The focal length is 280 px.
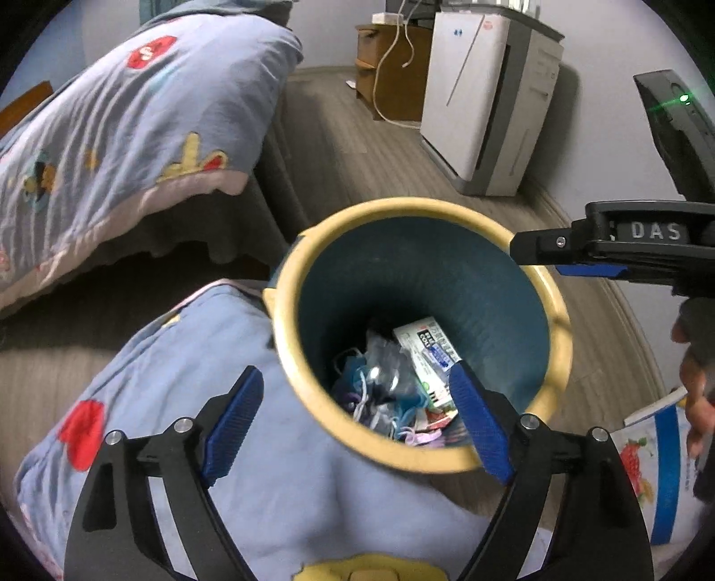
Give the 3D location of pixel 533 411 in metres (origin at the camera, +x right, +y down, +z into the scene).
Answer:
(0.129, 0.085, 0.158)

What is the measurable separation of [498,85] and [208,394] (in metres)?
0.81

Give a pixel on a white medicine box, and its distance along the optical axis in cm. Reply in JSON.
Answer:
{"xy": [426, 344], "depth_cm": 37.0}

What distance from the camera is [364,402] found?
0.29m

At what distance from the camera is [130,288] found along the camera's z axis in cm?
51.5

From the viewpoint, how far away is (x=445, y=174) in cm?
81.3

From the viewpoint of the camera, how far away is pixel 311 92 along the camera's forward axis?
1.47 m

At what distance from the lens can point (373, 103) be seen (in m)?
1.06

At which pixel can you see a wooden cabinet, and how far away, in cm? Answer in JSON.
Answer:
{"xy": [389, 62], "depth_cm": 84.7}

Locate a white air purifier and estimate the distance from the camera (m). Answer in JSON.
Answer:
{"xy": [486, 103], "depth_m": 0.513}

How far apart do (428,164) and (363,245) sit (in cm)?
73.7

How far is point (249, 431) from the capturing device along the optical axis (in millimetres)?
172

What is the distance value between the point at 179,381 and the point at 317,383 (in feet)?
0.41

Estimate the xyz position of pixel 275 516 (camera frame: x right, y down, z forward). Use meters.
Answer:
(-0.056, 0.152, 0.137)

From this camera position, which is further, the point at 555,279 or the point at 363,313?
the point at 555,279

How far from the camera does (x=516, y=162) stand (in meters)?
0.66

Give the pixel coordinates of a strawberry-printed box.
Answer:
[644,455]

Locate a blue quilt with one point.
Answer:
(111, 133)

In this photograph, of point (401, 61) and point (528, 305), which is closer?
point (528, 305)

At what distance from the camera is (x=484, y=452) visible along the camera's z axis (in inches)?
2.83

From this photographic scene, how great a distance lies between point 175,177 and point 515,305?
0.36 meters

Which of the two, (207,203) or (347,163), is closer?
(207,203)
